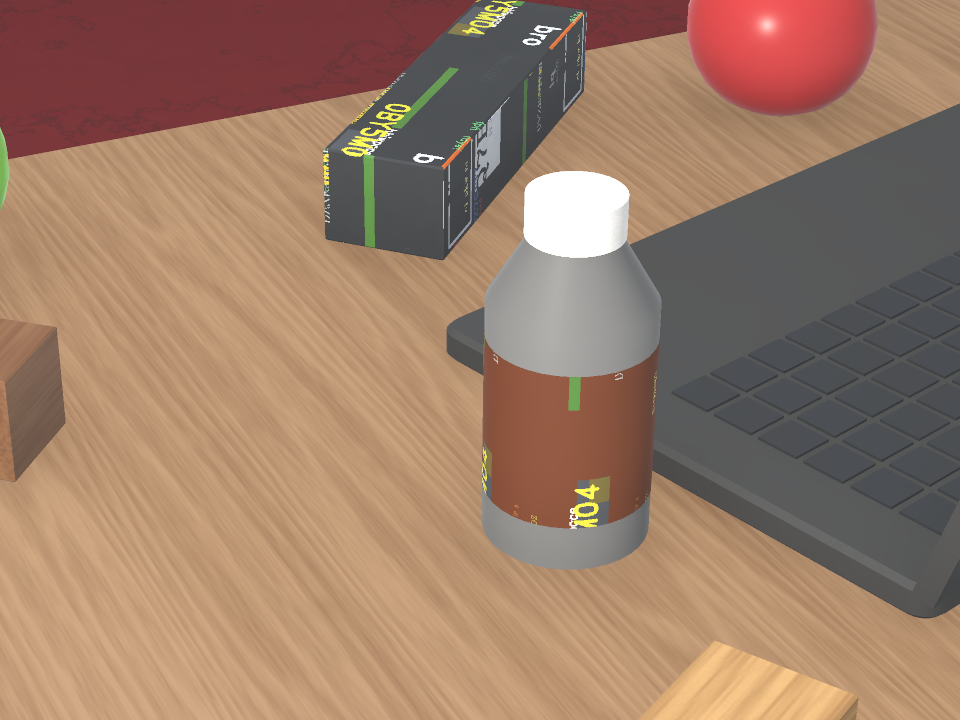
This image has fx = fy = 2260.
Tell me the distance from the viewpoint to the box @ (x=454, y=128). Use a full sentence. From the viewpoint of this photo, the box @ (x=454, y=128) is 866 mm away.
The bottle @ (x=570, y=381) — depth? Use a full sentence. From where the picture was taken, the bottle @ (x=570, y=381) is about 648 mm away.
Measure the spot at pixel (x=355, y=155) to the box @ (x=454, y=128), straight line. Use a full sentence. Measured point to point, the spot at pixel (x=355, y=155) and the box @ (x=454, y=128) are 44 mm apart.
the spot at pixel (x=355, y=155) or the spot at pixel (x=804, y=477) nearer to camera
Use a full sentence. In this photo, of the spot at pixel (x=355, y=155) and the spot at pixel (x=804, y=477), the one closer to the camera is the spot at pixel (x=804, y=477).
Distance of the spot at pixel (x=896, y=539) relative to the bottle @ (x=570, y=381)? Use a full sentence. Taking depth into account, the bottle @ (x=570, y=381) and the spot at pixel (x=896, y=539) are 113 mm apart.
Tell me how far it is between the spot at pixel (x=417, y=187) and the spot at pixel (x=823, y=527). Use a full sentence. The spot at pixel (x=823, y=527) lies at a distance from the spot at pixel (x=417, y=187) of about 236 mm.
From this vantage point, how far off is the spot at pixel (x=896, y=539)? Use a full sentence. In this image, the depth of the spot at pixel (x=896, y=539) is roughly 675 mm.
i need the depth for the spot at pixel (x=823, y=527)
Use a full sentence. The spot at pixel (x=823, y=527) is at a depth of 680 mm.
